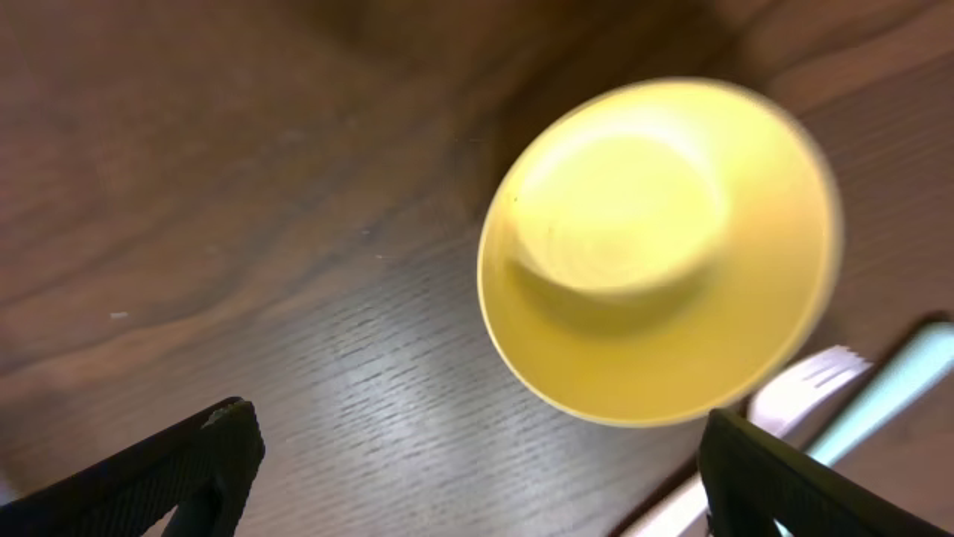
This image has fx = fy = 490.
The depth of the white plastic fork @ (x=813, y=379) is twenty-three centimetres.
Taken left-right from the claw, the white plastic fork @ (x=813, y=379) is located sixteen centimetres right.
